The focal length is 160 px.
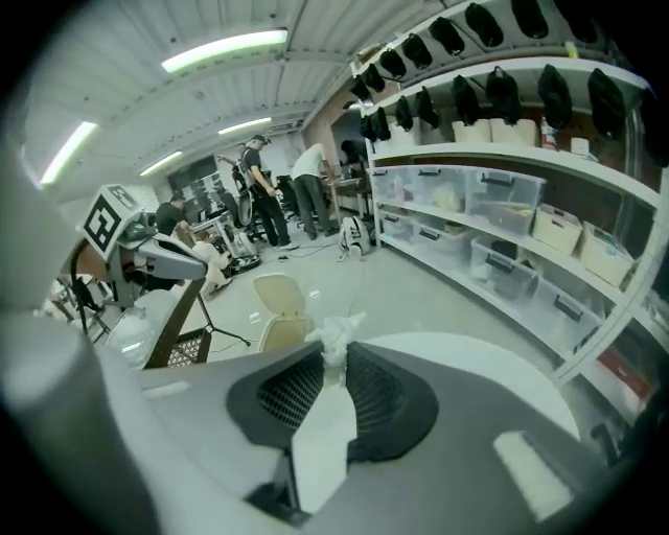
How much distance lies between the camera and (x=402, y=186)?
113.0 centimetres

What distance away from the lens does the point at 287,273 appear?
1747 mm

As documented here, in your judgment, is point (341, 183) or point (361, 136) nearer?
point (361, 136)

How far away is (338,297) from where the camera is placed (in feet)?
4.233

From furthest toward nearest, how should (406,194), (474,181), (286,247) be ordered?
(286,247) > (406,194) > (474,181)

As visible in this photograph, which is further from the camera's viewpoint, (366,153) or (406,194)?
(366,153)

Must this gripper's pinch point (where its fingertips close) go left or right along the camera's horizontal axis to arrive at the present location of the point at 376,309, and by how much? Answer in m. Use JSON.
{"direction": "right", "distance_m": 0.293}

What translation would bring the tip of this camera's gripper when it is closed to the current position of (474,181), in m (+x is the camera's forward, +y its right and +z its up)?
(0.508, 0.726, 0.500)

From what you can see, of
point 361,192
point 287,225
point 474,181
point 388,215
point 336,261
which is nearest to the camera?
point 474,181

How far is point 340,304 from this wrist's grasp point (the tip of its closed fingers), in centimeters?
113.7

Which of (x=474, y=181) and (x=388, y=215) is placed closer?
(x=474, y=181)

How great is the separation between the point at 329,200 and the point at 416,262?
185.0 centimetres

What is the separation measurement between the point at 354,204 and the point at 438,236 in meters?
2.452

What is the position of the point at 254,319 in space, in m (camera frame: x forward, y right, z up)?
(1.226, -0.715, -0.460)

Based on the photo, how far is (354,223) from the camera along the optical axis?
1.643 meters

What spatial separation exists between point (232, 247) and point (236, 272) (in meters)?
0.684

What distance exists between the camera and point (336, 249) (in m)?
2.033

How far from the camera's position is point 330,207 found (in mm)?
2777

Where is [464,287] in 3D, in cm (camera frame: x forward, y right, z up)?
(107.7, 103.7, -18.0)

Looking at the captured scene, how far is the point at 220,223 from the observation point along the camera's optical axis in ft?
6.853

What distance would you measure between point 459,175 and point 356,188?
167.6 centimetres

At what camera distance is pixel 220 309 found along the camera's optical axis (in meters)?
1.394

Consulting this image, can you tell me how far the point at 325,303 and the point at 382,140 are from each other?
1446 millimetres

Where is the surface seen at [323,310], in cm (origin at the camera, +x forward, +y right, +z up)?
(118.9, -10.9, -34.9)

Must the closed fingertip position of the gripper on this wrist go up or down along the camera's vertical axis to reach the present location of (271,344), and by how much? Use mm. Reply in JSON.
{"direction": "down", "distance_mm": 291}

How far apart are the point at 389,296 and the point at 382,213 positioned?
0.872m

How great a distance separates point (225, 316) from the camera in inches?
51.30
